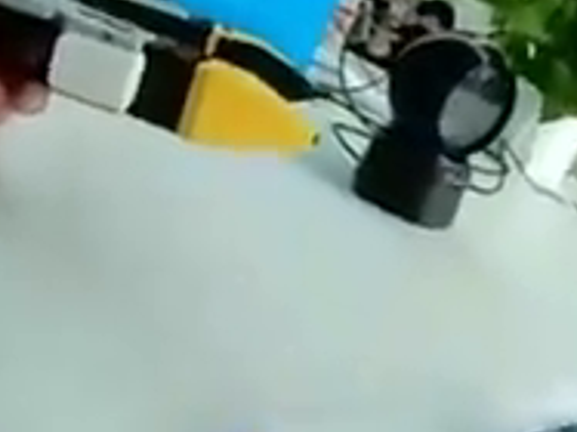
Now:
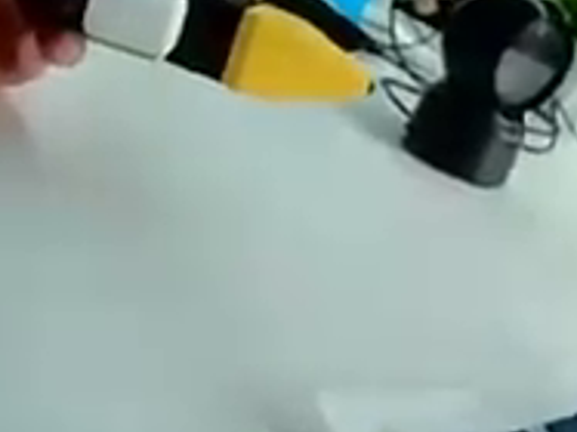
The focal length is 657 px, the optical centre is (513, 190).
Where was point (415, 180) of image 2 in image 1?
[364, 223]
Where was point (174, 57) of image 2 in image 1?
[132, 110]
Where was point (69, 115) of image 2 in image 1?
[34, 161]
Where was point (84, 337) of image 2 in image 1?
[52, 372]
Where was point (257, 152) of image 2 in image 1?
[211, 197]
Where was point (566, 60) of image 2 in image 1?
[509, 103]
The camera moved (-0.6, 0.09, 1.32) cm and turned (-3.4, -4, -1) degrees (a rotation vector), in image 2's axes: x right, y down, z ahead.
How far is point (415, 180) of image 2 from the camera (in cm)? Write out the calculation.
Match in image 1: (364, 223)
Lens distortion: small
With the camera's turn undone = (364, 223) rotated by (3.4, 4, 1) degrees = (411, 182)
Parallax in x = 411 - 415 = -4 px, too small to triangulate
Depth by eye ~ 39.7 cm
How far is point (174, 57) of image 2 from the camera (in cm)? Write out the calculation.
Match in image 1: (132, 110)
Lens distortion: too large to triangulate
Depth by eye ~ 19.0 cm
